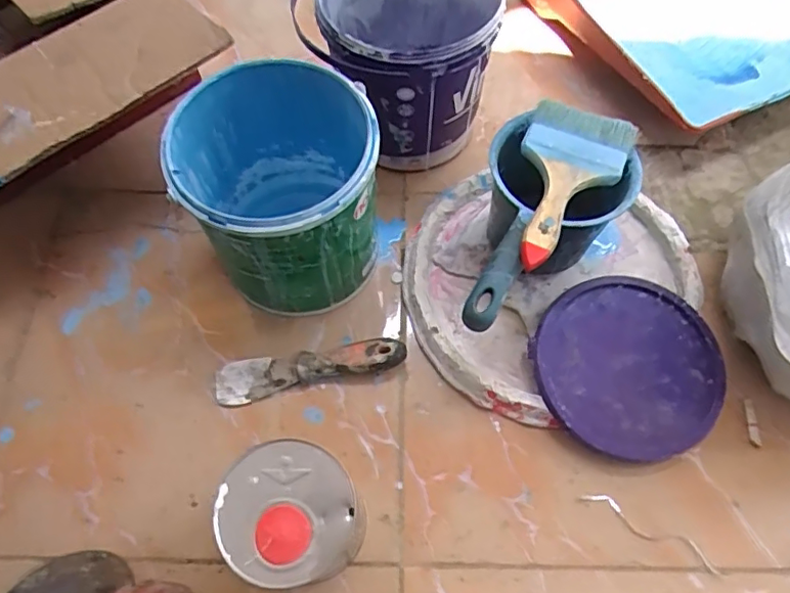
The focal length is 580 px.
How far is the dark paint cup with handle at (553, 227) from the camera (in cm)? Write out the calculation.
Edge pixels: (525, 112), (487, 330)
Actual size parallel to the image plane ≈ 21.7 cm
Apparent size = √((525 − 487)² + (330 − 112)²) = 221 px
Distance = focal length × actual size / apparent size = 580 × 21.7 / 221 = 57.0 cm
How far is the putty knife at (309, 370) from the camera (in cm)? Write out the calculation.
Edge pixels: (214, 388), (407, 349)
Actual size parallel to the image plane ≈ 20.0 cm
Apparent size = √((407 − 214)² + (388 − 349)²) = 197 px
Distance = focal length × actual size / apparent size = 580 × 20.0 / 197 = 58.9 cm
